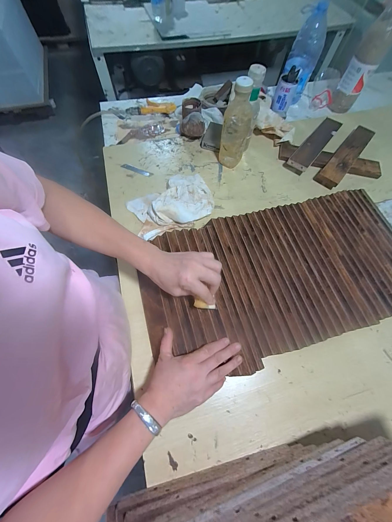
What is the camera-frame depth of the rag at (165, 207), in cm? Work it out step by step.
Edge pixels: (138, 235), (211, 193)
Actual span across the view ≈ 22.5 cm
Span in pixels = √((211 − 138)² + (235 − 193)²) = 84 px
Focal length ≈ 200 px
Depth = focal length × actual span ÷ span in pixels = 200 × 22.5 ÷ 84 = 53.6 cm
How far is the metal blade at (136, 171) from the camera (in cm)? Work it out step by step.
Edge pixels: (121, 164), (151, 175)
Actual span across the view ≈ 9.4 cm
Span in pixels = √((151 − 121)² + (175 − 164)²) = 32 px
Depth = focal length × actual span ÷ span in pixels = 200 × 9.4 ÷ 32 = 58.8 cm
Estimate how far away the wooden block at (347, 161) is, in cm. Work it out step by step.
Edge pixels: (374, 132), (327, 188)
Actual span across the view ≈ 23.4 cm
Span in pixels = √((374 − 327)² + (188 − 132)²) = 73 px
Depth = focal length × actual span ÷ span in pixels = 200 × 23.4 ÷ 73 = 64.1 cm
